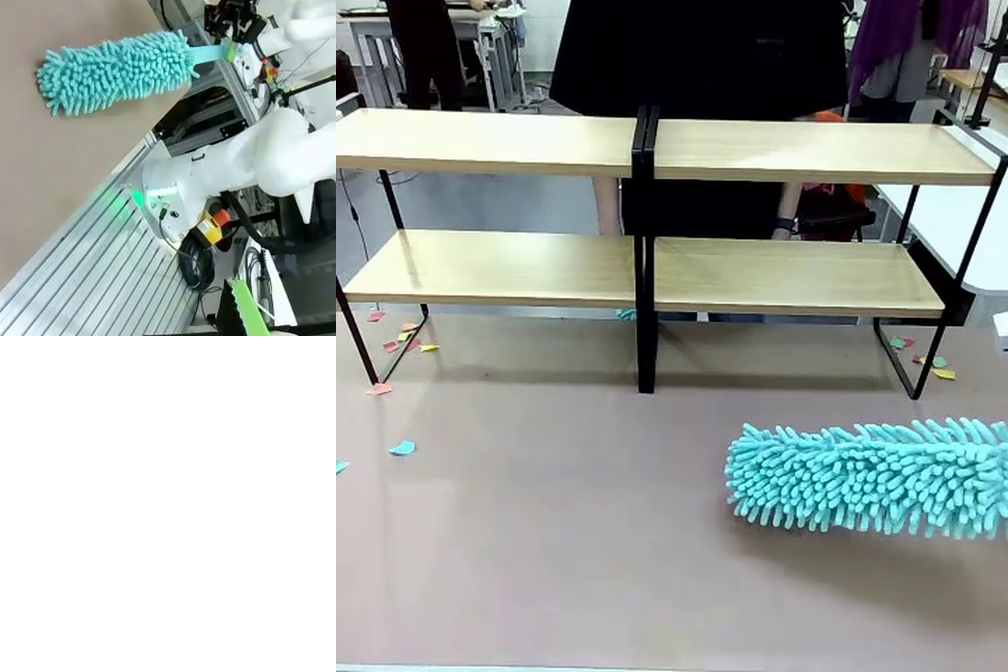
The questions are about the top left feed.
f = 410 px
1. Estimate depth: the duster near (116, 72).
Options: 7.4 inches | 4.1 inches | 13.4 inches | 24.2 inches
24.2 inches
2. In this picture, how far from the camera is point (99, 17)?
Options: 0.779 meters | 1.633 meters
0.779 meters
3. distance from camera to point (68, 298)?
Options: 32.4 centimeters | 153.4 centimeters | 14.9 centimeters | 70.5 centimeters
70.5 centimeters
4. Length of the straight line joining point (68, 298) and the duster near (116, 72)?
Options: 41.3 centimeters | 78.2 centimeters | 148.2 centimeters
41.3 centimeters
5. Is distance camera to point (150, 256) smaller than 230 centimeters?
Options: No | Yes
Yes
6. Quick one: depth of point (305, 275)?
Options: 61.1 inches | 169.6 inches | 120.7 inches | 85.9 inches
120.7 inches
